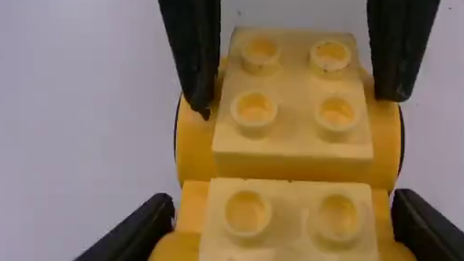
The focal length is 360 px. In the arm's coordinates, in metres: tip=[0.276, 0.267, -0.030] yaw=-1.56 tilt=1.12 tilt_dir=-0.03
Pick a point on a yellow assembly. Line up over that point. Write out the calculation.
Yellow assembly: pixel (294, 141)
Going straight down, the gripper lands at: (287, 212)
Error right in the picture ≈ -0.001 m
Error up in the picture ≈ 0.004 m
Picture right, in the arm's axes = (cos(yaw), sin(yaw)) = (cos(-1.56), sin(-1.56)) = (0.011, -1.000)
Picture up, in the arm's axes = (-sin(yaw), cos(yaw)) = (1.000, 0.011)
Move = error right × picture right + error up × picture up = -0.001 × (0.011, -1.000) + 0.004 × (1.000, 0.011) = (0.004, 0.001) m
New position = tip + move = (0.276, 0.267) + (0.004, 0.001) = (0.280, 0.268) m
Length of the move = √(0.004² + 0.001²) = 0.004 m
Lined up already (within 0.02 m)? 0.004 < 0.02, so yes
